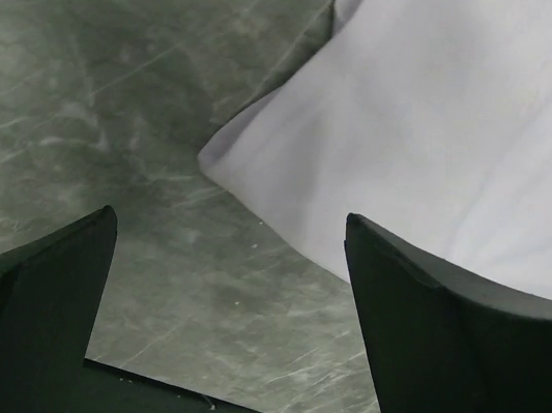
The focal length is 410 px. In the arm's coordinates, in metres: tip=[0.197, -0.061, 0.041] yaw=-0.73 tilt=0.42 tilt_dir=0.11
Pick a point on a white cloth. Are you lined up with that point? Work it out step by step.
White cloth: pixel (429, 123)
Going straight down, the gripper lands at: (209, 170)
Offset right in the picture ≈ 0.106 m
Offset up in the picture ≈ 0.010 m
Picture right, in the arm's axes = (cos(yaw), sin(yaw)) = (cos(-0.73), sin(-0.73)) = (0.745, -0.667)
Picture up, in the arm's axes = (-sin(yaw), cos(yaw)) = (0.667, 0.745)
Move = offset right * picture right + offset up * picture up = 0.106 * (0.745, -0.667) + 0.010 * (0.667, 0.745) = (0.086, -0.063) m
New position = tip + move = (0.197, -0.061) + (0.086, -0.063) = (0.283, -0.124) m
Distance to move = sqrt(0.086^2 + (-0.063)^2) = 0.107 m
Lined up (within 0.02 m)? 0.107 >= 0.02, so no
